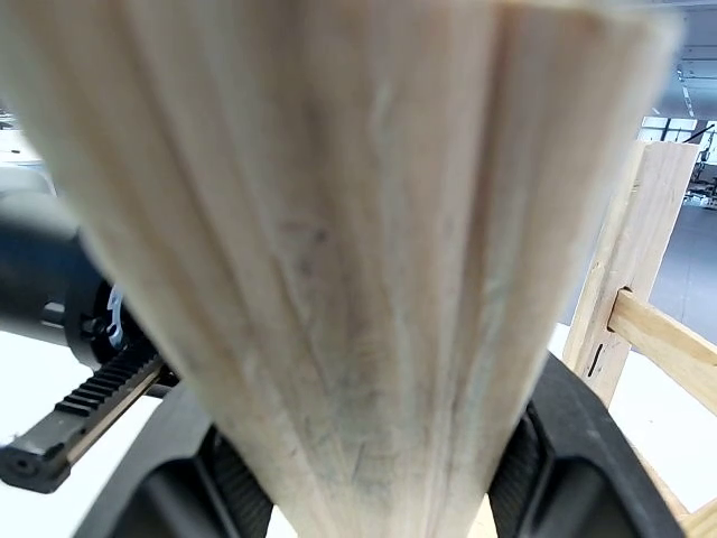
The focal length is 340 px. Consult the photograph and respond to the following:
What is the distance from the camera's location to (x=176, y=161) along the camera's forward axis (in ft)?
0.136

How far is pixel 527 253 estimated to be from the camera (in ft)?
0.149

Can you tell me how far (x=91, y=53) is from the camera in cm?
3.9

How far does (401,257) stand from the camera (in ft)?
0.143

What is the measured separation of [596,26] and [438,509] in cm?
8.0

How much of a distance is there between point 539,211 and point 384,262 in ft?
0.068

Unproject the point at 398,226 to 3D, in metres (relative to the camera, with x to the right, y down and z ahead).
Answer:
(0.003, -0.007, 0.043)

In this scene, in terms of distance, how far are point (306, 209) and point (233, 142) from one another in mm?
11

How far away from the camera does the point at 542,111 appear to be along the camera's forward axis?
4.0cm

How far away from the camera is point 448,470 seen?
2.42 inches

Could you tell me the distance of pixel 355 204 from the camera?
0.042 metres

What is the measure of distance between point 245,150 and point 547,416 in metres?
0.060

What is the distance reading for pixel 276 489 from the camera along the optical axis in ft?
0.210

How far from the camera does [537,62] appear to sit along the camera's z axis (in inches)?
1.52

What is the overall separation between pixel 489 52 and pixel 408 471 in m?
0.063

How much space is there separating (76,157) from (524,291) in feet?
0.204

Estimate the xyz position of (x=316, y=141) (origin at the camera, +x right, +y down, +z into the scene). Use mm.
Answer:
(-7, -17, 40)

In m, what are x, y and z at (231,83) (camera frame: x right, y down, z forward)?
(-0.016, -0.023, 0.039)
